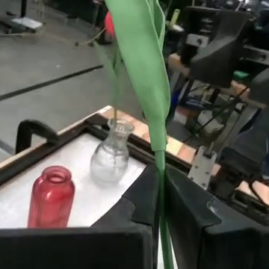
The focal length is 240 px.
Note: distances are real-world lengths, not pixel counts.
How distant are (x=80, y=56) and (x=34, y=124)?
3505 millimetres

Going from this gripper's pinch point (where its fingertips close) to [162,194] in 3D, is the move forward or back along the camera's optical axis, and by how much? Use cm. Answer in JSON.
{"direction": "back", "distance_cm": 1.9}

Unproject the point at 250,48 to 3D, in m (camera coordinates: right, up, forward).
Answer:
(0.096, 0.071, 0.198)

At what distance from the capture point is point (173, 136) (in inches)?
82.52

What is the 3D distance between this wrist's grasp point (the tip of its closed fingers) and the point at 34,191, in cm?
23.0

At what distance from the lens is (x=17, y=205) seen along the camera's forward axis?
393 millimetres

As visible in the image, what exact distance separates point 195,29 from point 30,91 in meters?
2.51

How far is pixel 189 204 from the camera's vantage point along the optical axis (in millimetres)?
70

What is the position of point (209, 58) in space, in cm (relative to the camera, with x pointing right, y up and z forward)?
(5.0, 5.1, 16.1)

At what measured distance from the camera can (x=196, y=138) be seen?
2040mm

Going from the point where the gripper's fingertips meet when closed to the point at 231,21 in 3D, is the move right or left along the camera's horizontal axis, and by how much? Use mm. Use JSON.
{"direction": "right", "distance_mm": 64}

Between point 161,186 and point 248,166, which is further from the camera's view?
point 248,166

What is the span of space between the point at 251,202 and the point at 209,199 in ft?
1.85

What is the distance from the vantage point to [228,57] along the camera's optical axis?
0.602 ft

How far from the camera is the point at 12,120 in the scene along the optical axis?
6.457ft

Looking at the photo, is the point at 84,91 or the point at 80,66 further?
the point at 80,66

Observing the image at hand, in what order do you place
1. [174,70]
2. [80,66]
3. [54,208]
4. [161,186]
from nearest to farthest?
[161,186] → [54,208] → [174,70] → [80,66]

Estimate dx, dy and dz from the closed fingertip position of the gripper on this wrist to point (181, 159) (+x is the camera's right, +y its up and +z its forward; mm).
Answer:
(111, -45, 517)

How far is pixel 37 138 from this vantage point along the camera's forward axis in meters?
0.52

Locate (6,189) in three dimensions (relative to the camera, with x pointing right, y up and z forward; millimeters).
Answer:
(-217, -94, 412)

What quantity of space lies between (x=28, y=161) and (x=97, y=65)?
3.43 meters

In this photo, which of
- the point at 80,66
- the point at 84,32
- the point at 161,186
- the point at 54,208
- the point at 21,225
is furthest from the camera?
the point at 84,32

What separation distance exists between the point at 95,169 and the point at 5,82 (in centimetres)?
238.1

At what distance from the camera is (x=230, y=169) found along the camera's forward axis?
52.1 centimetres

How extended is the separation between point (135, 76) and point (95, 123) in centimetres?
54.6

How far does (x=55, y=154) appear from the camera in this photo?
517mm

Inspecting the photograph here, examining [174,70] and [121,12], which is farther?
[174,70]
